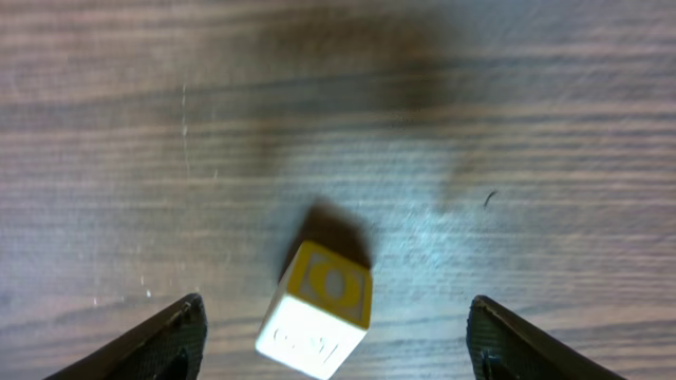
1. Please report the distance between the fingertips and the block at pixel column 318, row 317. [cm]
1.4
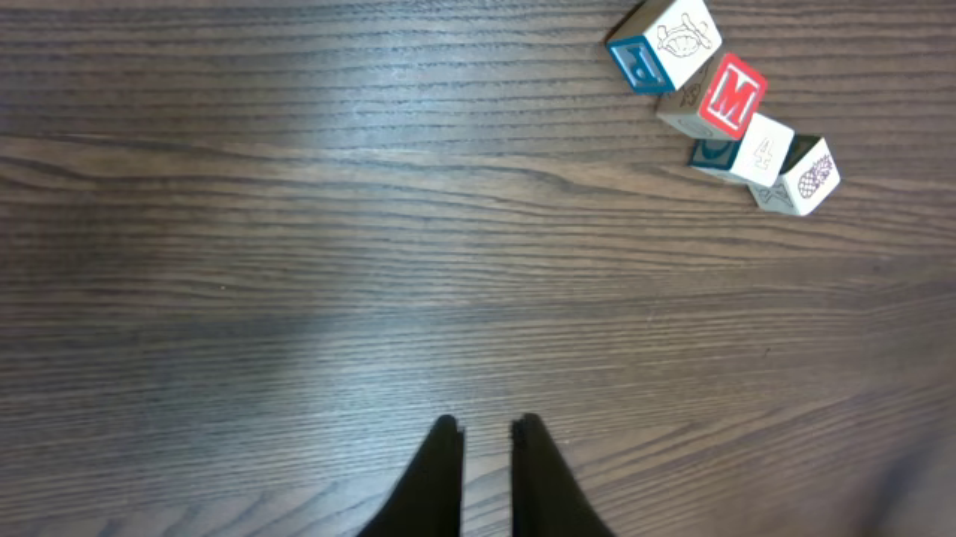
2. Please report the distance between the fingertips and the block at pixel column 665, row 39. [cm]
18.5
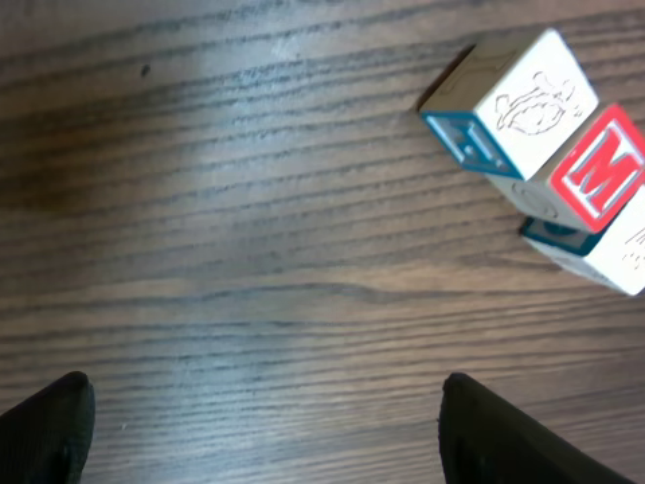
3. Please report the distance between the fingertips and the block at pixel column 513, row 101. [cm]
10.5
